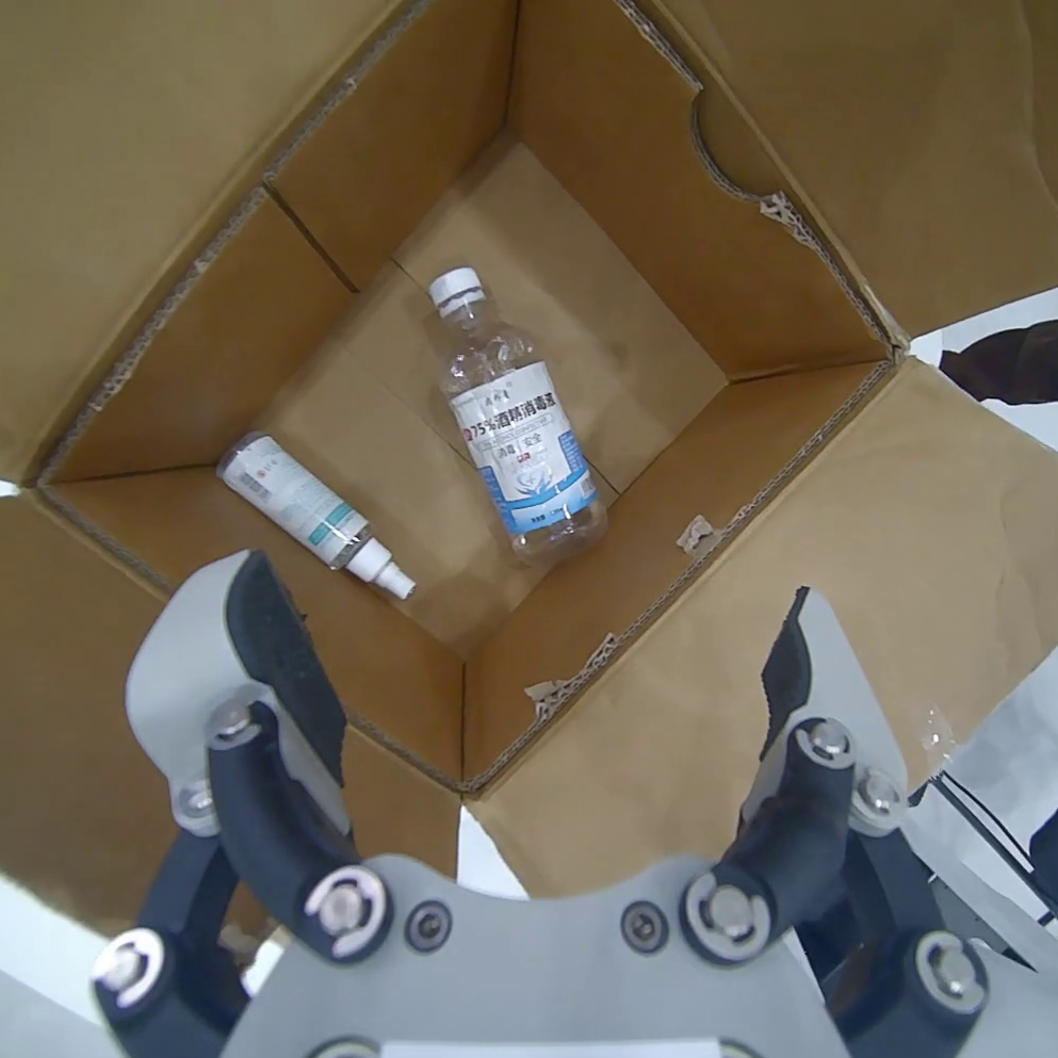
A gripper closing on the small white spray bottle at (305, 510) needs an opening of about 3.8 centimeters.
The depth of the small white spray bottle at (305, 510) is 31.7 centimeters.
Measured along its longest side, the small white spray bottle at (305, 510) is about 14.2 centimeters.
